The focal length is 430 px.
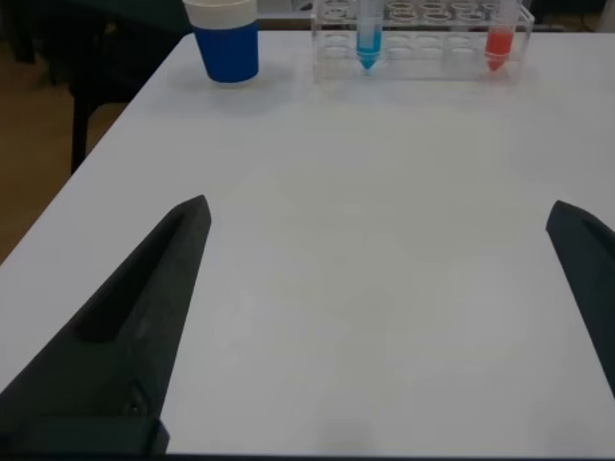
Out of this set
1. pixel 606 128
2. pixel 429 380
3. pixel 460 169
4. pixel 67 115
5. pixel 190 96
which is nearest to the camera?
pixel 429 380

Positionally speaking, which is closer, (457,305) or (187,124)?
(457,305)

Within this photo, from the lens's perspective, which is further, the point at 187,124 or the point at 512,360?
the point at 187,124

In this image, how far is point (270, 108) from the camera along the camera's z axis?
462mm

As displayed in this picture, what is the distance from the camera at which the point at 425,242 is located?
30.8 cm

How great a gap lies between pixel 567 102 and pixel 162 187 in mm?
424

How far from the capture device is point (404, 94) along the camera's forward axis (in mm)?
474

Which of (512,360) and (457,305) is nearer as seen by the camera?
(512,360)

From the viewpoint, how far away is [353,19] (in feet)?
1.57

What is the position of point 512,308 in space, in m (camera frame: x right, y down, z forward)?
(0.130, 0.049, 0.263)

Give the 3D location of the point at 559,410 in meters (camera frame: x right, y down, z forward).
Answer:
(0.132, 0.095, 0.215)

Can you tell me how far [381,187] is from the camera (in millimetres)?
356

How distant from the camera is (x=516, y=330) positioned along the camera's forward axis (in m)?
0.25

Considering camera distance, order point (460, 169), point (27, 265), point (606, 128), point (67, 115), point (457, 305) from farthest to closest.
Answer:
point (67, 115) → point (606, 128) → point (460, 169) → point (27, 265) → point (457, 305)

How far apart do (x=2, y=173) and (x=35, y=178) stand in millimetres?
146

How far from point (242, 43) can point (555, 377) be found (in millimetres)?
424

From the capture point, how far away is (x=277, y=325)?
26.6 centimetres

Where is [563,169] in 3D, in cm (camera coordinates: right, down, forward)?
(22.6, -5.4, 36.2)

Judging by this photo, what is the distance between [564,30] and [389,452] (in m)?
3.12

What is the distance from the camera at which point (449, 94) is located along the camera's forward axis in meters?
0.47

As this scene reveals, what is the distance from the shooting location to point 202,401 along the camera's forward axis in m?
0.23

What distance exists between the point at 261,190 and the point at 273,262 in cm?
8.2
